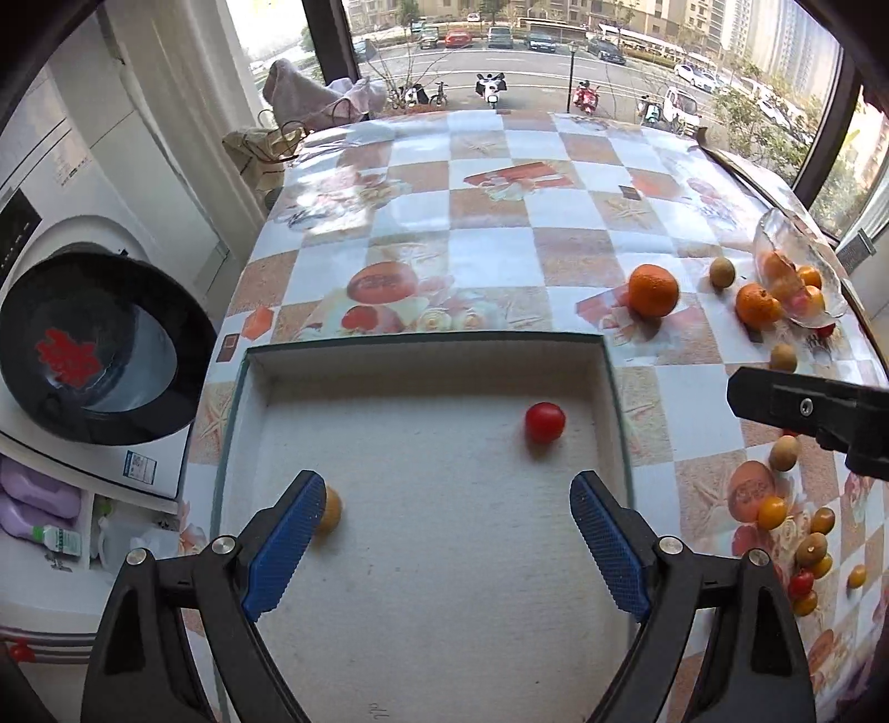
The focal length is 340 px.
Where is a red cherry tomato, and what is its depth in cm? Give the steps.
Pixel: (544, 420)
Opposite edges: (545, 402), (545, 443)
Apparent size = 443 − 402 = 41 px
Real size ≈ 2.1 cm
Depth = focal length × real size ÷ apparent size = 340 × 2.1 ÷ 41 = 17.4 cm
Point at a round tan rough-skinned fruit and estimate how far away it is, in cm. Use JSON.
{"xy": [720, 270], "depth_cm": 20.2}
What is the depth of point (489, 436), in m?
0.182
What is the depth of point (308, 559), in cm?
15.9
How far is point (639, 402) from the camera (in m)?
0.185
